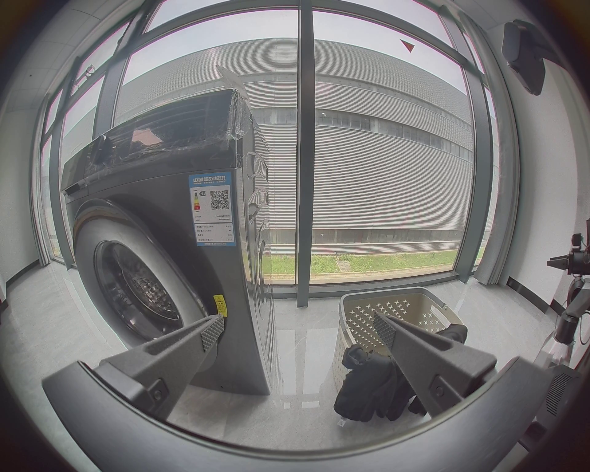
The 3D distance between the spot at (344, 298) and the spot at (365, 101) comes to 101 cm.
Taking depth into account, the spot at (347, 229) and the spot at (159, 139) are 93 cm apart.
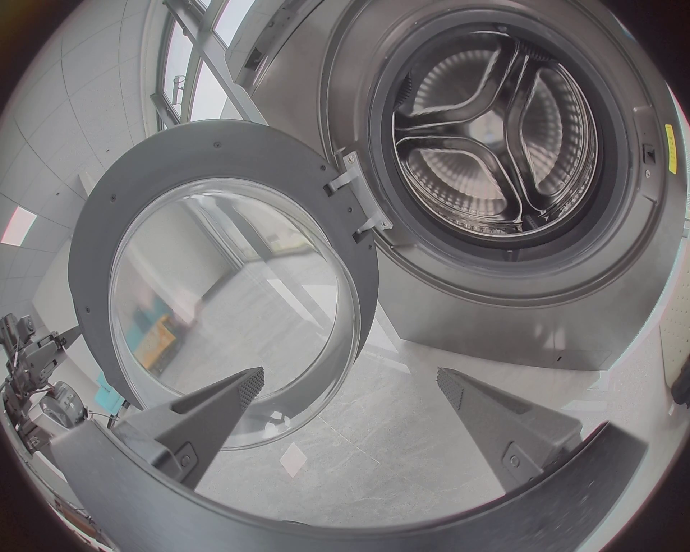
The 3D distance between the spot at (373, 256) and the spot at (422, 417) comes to 41 cm.
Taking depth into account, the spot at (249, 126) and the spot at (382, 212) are 21 cm apart.
